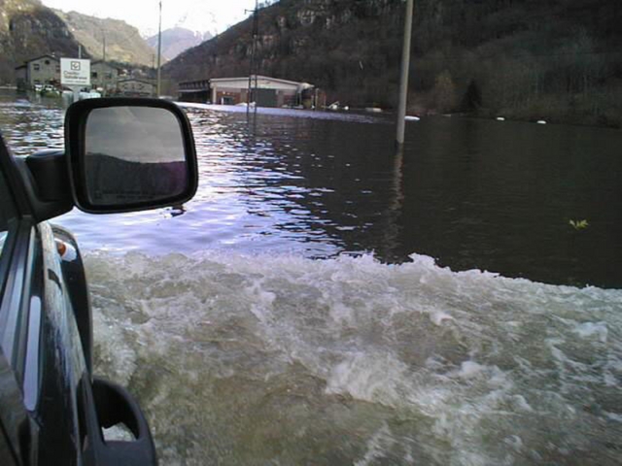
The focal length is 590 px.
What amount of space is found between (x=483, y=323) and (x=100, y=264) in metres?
3.66

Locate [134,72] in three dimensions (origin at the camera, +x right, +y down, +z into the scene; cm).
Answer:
(-1420, -1295, 4747)

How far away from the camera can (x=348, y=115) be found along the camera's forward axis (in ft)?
250

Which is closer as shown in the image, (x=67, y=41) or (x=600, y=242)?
(x=600, y=242)

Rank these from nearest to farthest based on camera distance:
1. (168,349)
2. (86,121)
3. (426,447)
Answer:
(86,121)
(426,447)
(168,349)

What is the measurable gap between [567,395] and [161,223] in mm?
6492

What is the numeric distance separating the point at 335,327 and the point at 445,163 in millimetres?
16036

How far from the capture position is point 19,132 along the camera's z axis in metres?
20.1

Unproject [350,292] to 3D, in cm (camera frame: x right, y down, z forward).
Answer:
(34, 52, 509)

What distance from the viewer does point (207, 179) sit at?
43.9 ft

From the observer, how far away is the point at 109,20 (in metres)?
58.7

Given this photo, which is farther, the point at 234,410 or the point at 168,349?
the point at 168,349

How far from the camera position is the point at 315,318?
4.45 m

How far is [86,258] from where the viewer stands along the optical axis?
19.8 feet

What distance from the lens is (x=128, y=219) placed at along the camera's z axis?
877 cm

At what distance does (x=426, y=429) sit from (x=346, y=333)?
4.10 feet

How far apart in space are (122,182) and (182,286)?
3185 millimetres

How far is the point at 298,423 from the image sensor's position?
3.08m

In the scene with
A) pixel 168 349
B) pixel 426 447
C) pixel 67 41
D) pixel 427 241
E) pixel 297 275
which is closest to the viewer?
pixel 426 447

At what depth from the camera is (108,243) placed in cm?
732

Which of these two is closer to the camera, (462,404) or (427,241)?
(462,404)

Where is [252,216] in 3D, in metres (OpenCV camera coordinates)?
(-0.95, -0.27, 9.51)

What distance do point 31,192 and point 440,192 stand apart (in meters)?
12.0
